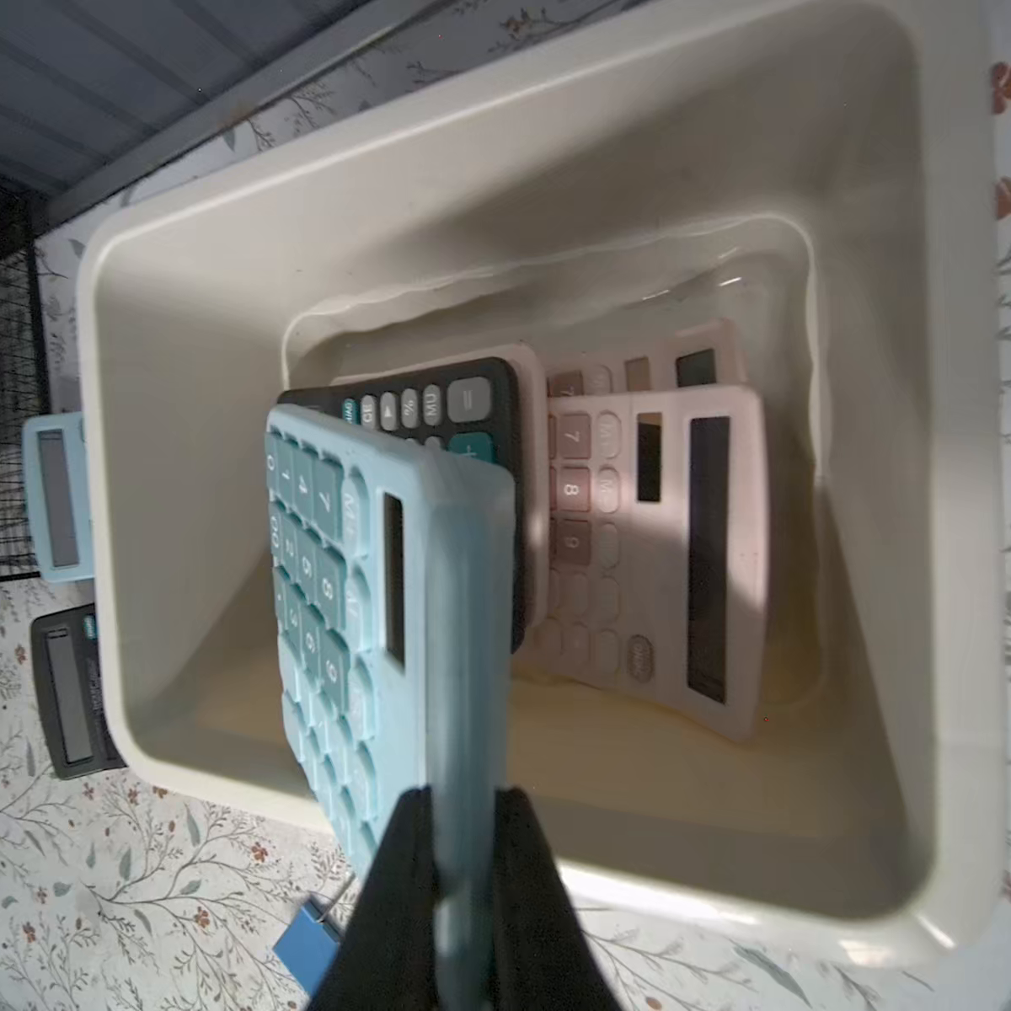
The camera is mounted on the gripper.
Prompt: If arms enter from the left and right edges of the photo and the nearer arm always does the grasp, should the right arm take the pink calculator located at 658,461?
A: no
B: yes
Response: B

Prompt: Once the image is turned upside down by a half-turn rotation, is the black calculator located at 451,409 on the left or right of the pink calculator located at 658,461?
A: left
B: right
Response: B

